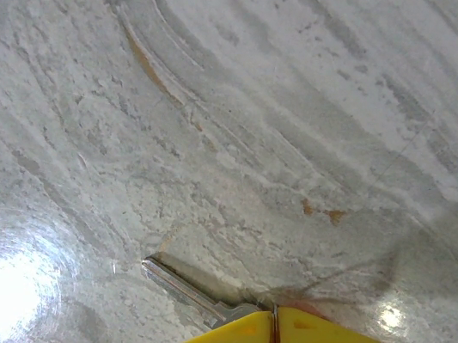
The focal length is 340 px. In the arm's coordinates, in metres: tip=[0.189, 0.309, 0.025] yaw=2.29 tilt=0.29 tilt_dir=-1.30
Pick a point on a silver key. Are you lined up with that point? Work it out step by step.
Silver key: at (159, 272)
Where the gripper would land: (284, 304)
Error right in the image ~ -0.042 m
Error up in the image ~ 0.006 m
Image right, in the arm's axes = (cos(yaw), sin(yaw)) = (cos(2.29), sin(2.29)) = (-0.659, 0.752)
Image up, in the arm's axes = (-sin(yaw), cos(yaw)) = (-0.752, -0.659)
Move = error right * image right + error up * image up = -0.042 * (-0.659, 0.752) + 0.006 * (-0.752, -0.659) = (0.023, -0.036) m
Goal = tip + move = (0.189, 0.309) + (0.023, -0.036) = (0.212, 0.273) m
Distance to move = sqrt(0.023**2 + (-0.036)**2) = 0.043 m
Lined up (within 0.02 m)? 0.043 >= 0.02, so no
